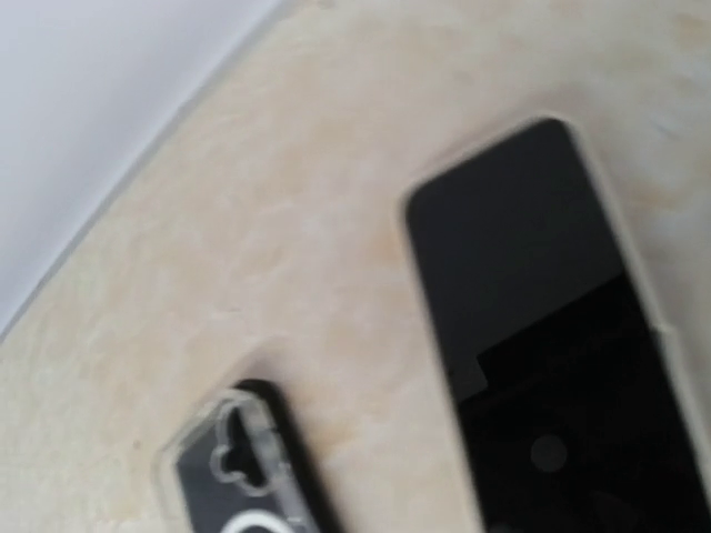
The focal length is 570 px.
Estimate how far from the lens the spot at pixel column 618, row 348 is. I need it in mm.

154 mm

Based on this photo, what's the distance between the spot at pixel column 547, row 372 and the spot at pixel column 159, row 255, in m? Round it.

0.25 m

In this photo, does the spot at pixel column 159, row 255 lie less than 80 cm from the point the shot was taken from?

yep

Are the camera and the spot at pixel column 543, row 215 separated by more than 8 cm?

yep

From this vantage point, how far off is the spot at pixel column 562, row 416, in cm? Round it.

16 cm

